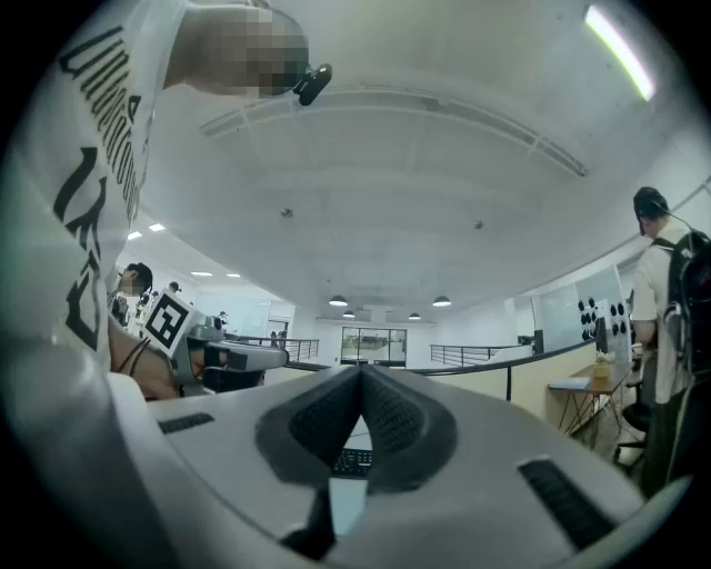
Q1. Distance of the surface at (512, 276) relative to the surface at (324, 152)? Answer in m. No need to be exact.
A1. around 4.51 m

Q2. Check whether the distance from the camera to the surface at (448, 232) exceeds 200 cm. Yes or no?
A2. yes

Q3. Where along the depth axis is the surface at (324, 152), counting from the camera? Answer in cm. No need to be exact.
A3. around 207 cm

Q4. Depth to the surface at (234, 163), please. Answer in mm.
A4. around 1985 mm

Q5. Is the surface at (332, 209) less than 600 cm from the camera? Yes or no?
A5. yes

